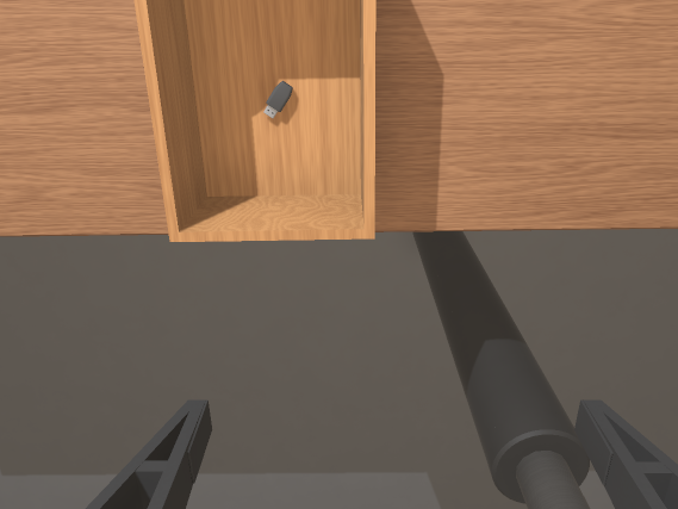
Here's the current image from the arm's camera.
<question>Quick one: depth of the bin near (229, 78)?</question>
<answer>roughly 38.5 cm</answer>
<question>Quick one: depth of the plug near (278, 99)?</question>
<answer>roughly 38.3 cm</answer>
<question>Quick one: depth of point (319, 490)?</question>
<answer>roughly 135.7 cm</answer>
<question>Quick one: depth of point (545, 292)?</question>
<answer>roughly 113.6 cm</answer>
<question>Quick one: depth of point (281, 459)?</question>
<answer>roughly 131.9 cm</answer>
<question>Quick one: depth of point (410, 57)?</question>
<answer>roughly 38.4 cm</answer>
